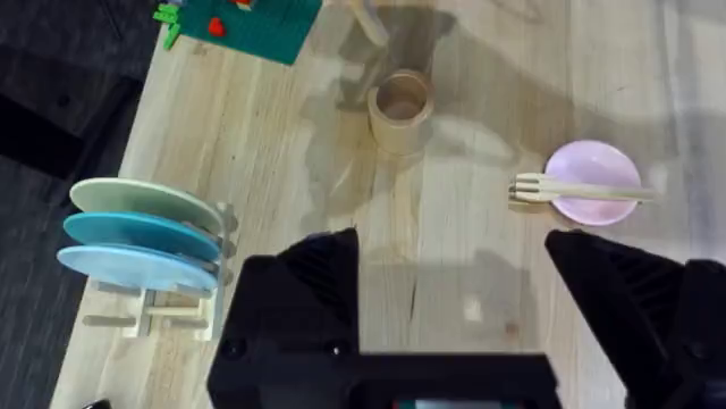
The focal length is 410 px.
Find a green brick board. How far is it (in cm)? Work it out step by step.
Location: (245, 17)
Edge pixels: (182, 32), (307, 32)
Size in pixels = 307 - 182 = 125 px
Actual size ≈ 14.7 cm
Distance = focal length * actual size / size in pixels = 410 * 14.7 / 125 = 48.2 cm
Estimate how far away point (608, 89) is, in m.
0.40
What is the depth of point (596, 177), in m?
0.37
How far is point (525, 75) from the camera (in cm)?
41.2
